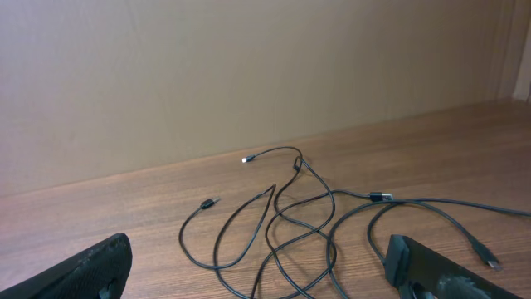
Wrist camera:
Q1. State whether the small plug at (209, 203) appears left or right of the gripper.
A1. left

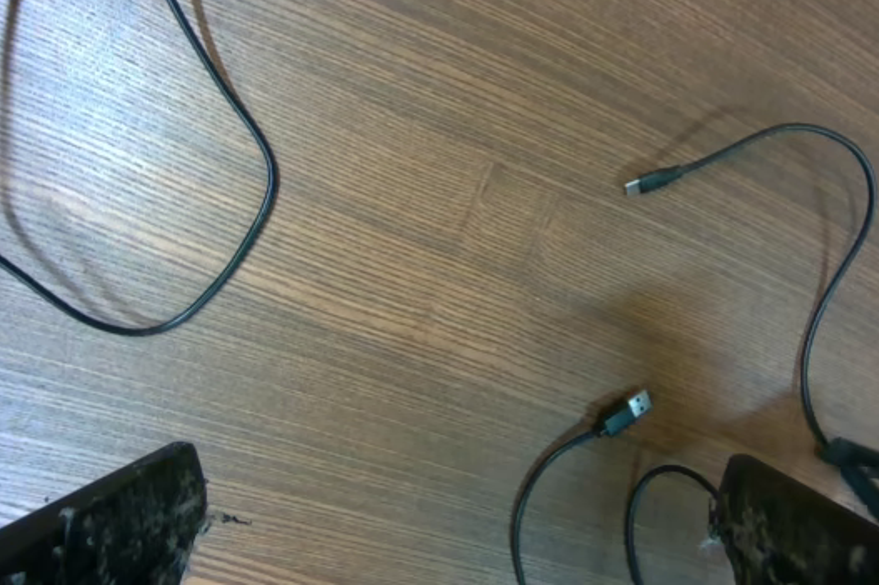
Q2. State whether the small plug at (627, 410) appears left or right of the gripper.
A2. right

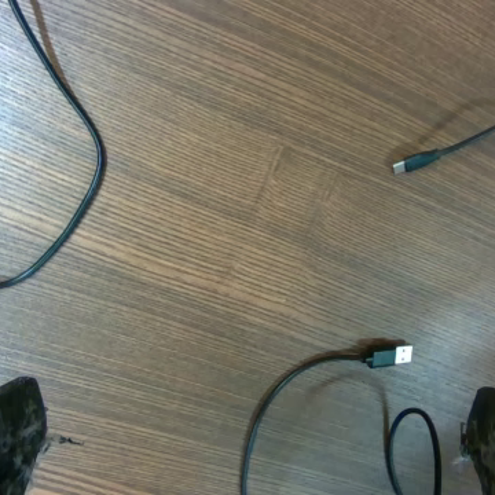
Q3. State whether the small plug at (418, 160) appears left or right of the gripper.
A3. right

